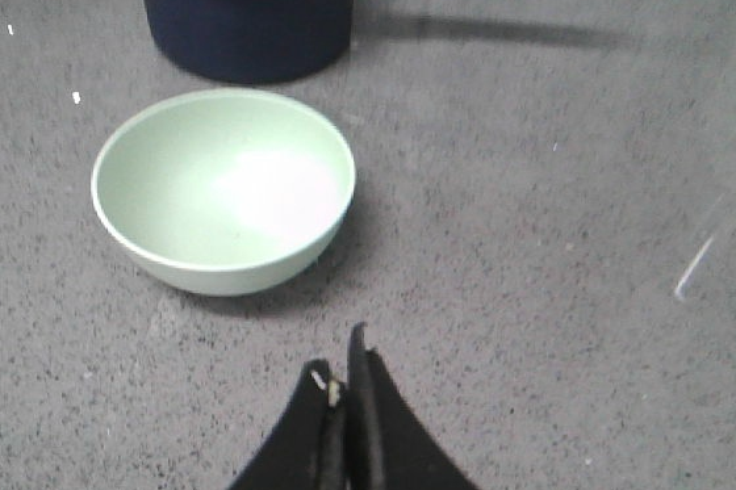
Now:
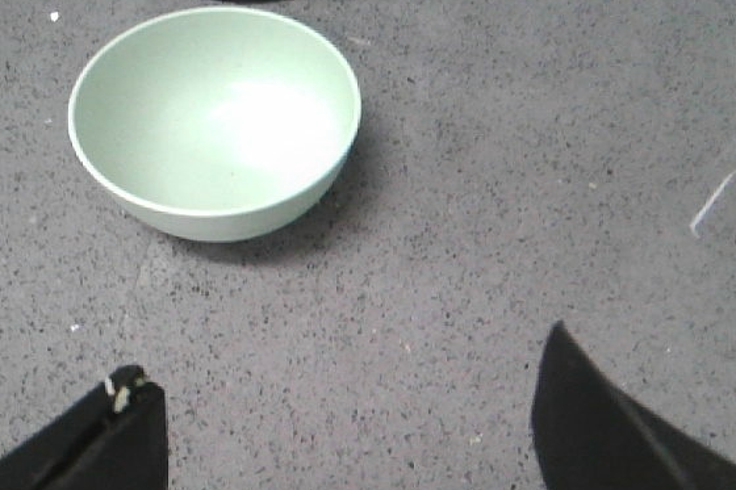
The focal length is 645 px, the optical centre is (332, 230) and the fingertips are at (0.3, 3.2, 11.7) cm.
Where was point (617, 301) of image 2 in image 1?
[594, 351]
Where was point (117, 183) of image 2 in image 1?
[134, 242]
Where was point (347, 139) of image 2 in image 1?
[343, 203]
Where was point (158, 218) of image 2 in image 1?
[170, 273]
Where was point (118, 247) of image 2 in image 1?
[130, 302]
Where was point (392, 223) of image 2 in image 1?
[385, 280]
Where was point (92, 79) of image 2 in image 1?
[114, 151]
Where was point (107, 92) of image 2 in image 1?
[126, 163]
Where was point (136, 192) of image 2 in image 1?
[150, 250]
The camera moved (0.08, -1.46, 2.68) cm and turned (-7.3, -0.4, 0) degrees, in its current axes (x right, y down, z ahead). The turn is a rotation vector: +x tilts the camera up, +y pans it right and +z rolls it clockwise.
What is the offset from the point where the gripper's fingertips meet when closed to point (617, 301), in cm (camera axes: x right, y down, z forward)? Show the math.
Match in image 1: (594, 351)
Lens distortion: small
Without the rotation = (594, 351) rotated by (7.3, 0.4, 0) degrees = (595, 268)
Shift in y = 268 - 301 = -33 px
Pixels from centre = 268 - 230 = 38 px
Depth = (focal length * move down - pixels from centre * move ahead) / shift = (645 * (-1.46) - 38 * 2.68) / (-33) = (-941.7 - 101.84) / (-33) = -1043.54 / (-33) = 31.6 cm
Right of the camera = (x - centre x) * depth / focal length = (617 - 332) * 31.6 / 645 = 14.0 cm
Down from the camera = (y - centre y) * depth / focal length = (301 - 230) * 31.6 / 645 = 3.5 cm
Offset = (right, down, depth) - fingertips = (14.0, 3.5, 31.6) - (0.3, 3.2, 11.7) = (13.7, 0.3, 19.9) cm
Between the fingers? no
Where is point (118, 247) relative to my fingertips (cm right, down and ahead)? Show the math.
Match in image 1: (130, 302)
Lens distortion: small
Without the rotation = (130, 302) rotated by (7.3, 0.4, 0) degrees = (136, 219)
Shift in y = 219 - 247 = -28 px
Pixels from centre = 219 - 230 = -11 px
Depth = (focal length * move down - pixels from centre * move ahead) / shift = (645 * (-1.46) - (-11) * 2.68) / (-28) = (-941.7 - (-29.48)) / (-28) = -912.22 / (-28) = 32.6 cm
Right of the camera = (x - centre x) * depth / focal length = (118 - 332) * 32.6 / 645 = -10.8 cm
Down from the camera = (y - centre y) * depth / focal length = (247 - 230) * 32.6 / 645 = 0.9 cm
Offset = (right, down, depth) - fingertips = (-10.8, 0.9, 32.6) - (0.3, 3.2, 11.7) = (-11.1, -2.3, 20.9) cm
Between the fingers? no
